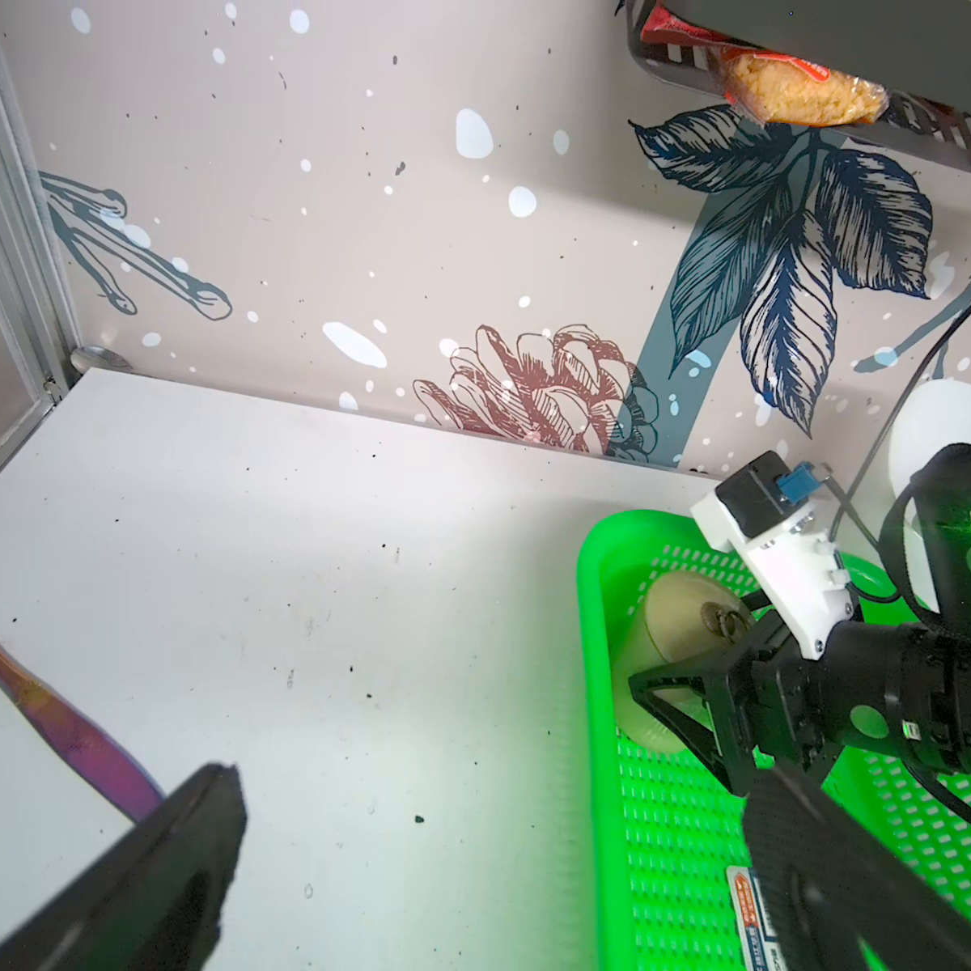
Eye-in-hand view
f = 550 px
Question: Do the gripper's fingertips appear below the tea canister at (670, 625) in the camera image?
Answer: Yes.

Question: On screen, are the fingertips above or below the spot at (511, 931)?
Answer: In the photo, the fingertips are above the spot at (511, 931).

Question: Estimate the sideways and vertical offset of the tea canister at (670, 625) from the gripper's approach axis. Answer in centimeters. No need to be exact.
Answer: The gripper should go 10 centimeters right and 13 centimeters down.

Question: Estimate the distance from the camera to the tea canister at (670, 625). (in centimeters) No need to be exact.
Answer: That's 31 centimeters.

